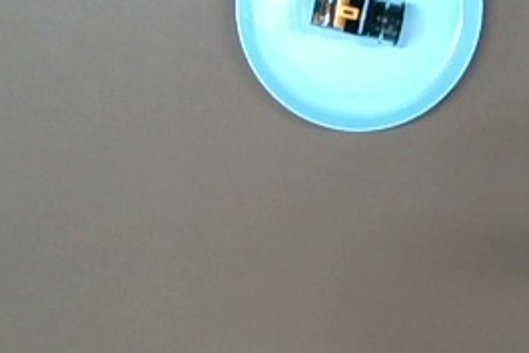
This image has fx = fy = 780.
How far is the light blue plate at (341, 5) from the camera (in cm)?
58.7
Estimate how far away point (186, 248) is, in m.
0.636
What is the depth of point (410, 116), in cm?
59.8
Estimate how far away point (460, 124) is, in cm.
61.1
